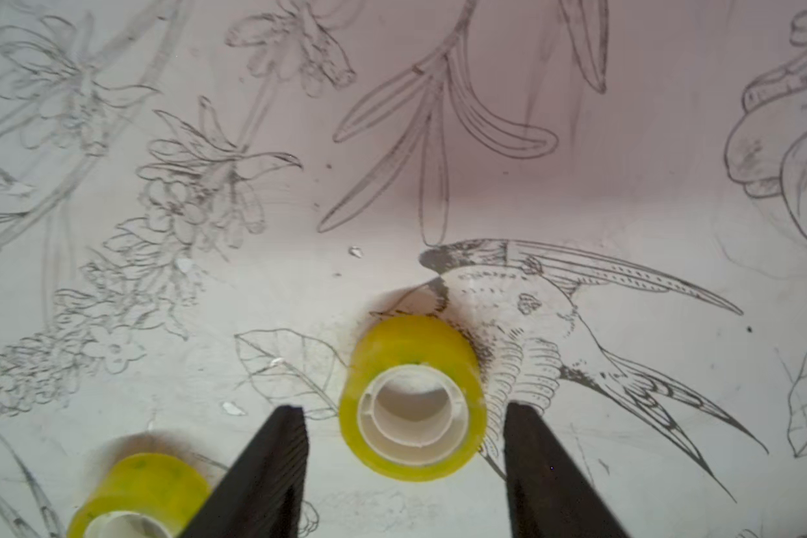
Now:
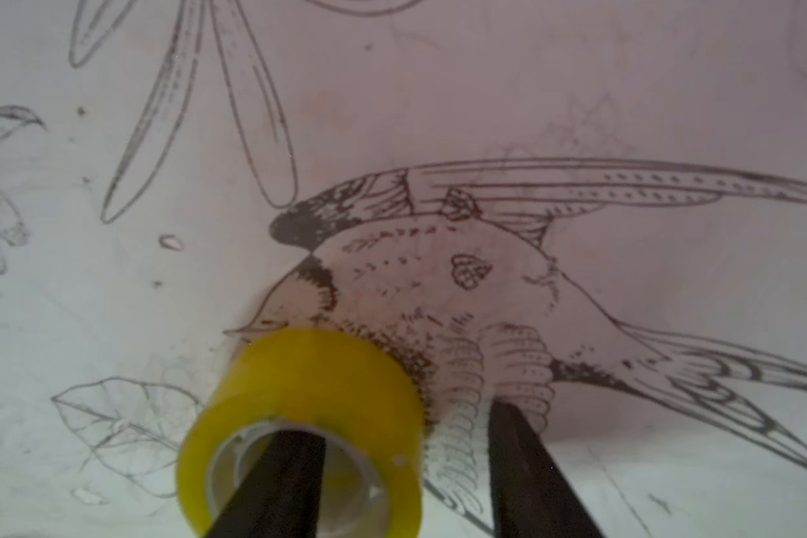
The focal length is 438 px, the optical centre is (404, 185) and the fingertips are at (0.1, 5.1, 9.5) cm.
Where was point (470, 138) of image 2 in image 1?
[547, 231]
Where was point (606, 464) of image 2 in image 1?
[579, 435]
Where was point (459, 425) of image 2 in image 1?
[497, 396]
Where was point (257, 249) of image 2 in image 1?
[407, 266]
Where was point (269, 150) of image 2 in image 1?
[434, 213]
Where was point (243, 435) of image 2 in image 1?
[392, 371]
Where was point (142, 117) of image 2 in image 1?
[365, 178]
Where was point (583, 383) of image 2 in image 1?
[575, 382]
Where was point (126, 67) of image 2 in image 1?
[365, 149]
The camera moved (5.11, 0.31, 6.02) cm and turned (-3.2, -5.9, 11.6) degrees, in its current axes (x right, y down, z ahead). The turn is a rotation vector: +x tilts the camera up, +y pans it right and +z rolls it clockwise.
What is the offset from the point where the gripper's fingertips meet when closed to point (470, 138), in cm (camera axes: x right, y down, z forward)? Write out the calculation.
Same point in image 1: (547, 231)
Lens distortion: small
Corrected for the turn = (547, 231) rotated by (3.2, 5.9, -11.6) degrees = (602, 172)
Parallax in x = 602 - 470 = 132 px
Pixels from centre = 602 - 404 = 198 px
Depth = (focal length * move right - pixels from centre * move ahead) / parallax = (438 * 5.11 - 198 * 6.02) / 132 = (2238.18 - 1191.96) / 132 = 1046.22 / 132 = 7.9 cm
Right of the camera = (x - centre x) * depth / focal length = (470 - 404) * 7.9 / 438 = 1.2 cm
Down from the camera = (y - centre y) * depth / focal length = (138 - 185) * 7.9 / 438 = -0.8 cm
Offset = (right, down, depth) - fingertips = (1.2, -0.8, 7.9) - (0.1, 5.1, 9.5) = (1.1, -5.9, -1.6) cm
Would the fingertips close on that exact spot? no
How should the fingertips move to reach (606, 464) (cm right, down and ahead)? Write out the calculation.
Same point in image 1: (579, 435)
Lens distortion: small, but non-square pixels can throw off triangulation
Estimated depth ~ 9.8 cm
Right of the camera ~ 4.5 cm
Down from the camera ~ 5.8 cm
Offset = (right, down, depth) - fingertips = (4.5, 5.8, 9.8) - (0.1, 5.1, 9.5) = (4.4, 0.7, 0.3) cm
Would the fingertips close on that exact spot? maybe
